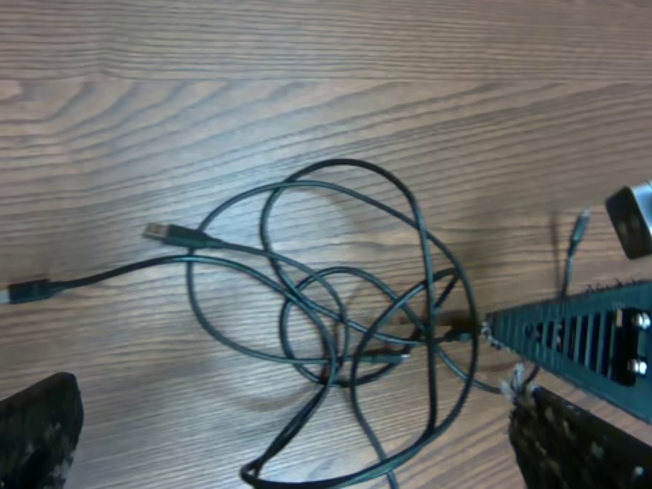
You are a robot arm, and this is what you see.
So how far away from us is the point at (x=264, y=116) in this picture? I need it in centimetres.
The camera is 32.0 centimetres from the point at (x=264, y=116).
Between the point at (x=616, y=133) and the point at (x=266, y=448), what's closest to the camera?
The point at (x=266, y=448).
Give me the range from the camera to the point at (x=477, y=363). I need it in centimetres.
Roughly 38.1 centimetres.
